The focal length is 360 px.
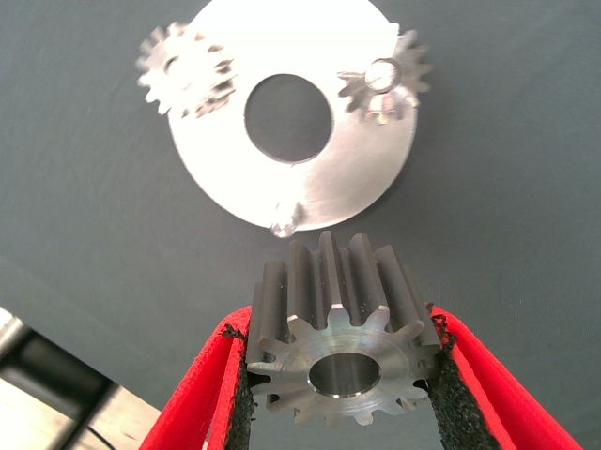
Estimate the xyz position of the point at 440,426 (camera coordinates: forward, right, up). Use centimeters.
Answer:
(8.0, 3.0, -4.6)

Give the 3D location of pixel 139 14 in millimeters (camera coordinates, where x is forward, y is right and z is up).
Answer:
(187, -88, 108)

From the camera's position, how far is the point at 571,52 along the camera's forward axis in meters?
0.175

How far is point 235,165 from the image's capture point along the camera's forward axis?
0.696 feet

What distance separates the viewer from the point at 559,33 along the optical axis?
0.172m

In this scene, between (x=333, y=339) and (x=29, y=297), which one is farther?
(x=29, y=297)

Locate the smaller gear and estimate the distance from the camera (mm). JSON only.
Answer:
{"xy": [338, 328], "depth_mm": 71}

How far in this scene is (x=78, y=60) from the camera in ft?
0.664

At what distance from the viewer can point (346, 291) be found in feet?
0.255

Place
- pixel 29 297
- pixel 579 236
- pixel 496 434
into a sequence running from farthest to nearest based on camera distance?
pixel 29 297, pixel 579 236, pixel 496 434

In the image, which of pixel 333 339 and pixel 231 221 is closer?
pixel 333 339

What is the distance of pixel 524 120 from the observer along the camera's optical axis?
191 mm

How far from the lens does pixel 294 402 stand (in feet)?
0.272

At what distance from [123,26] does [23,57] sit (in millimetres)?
67

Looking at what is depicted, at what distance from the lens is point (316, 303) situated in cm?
7.7

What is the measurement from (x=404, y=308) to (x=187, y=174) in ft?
0.607

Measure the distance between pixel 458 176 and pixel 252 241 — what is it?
0.135 meters

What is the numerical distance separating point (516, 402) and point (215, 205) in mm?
200
